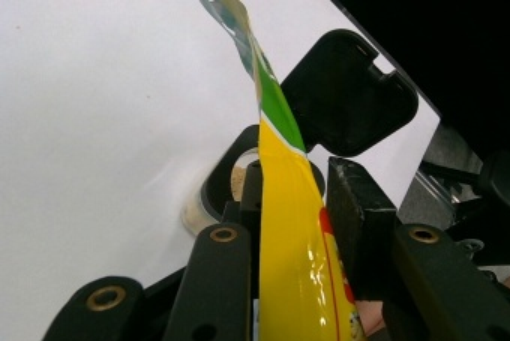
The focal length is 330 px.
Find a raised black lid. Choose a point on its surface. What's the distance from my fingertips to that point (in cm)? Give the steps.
Where the fingertips would meet: pixel (299, 186), depth ≈ 11.2 cm
Raised black lid: pixel (350, 93), depth ≈ 20.0 cm
Ahead = object depth - fingertip depth = 20.0 - 11.2 = 8.8 cm
Right of the fingertips ≈ 3.9 cm
Down from the fingertips ≈ -5.5 cm
Straight-line distance = sqrt(ahead^2 + right^2 + down^2) = sqrt(8.8^2 + 3.9^2 + (-5.5)^2) = 11.1 cm
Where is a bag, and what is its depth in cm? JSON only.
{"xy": [288, 248], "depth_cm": 8.2}
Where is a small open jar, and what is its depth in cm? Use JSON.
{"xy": [216, 191], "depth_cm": 20.3}
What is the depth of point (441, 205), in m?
1.422
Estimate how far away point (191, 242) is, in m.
0.264
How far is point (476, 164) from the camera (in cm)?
155.4
